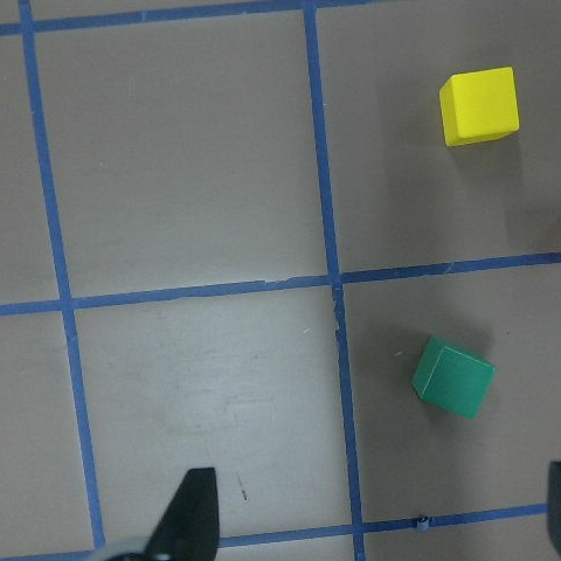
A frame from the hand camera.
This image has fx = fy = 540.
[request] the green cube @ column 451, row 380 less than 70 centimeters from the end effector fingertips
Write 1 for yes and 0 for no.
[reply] 1
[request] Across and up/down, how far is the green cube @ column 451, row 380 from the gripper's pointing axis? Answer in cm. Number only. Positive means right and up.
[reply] [+8.3, -5.5]
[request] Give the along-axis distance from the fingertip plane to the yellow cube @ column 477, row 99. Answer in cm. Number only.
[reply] 28.8
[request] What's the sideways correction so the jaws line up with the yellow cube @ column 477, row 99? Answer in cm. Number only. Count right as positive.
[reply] +10.0
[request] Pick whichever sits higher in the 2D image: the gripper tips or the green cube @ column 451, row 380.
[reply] the green cube @ column 451, row 380
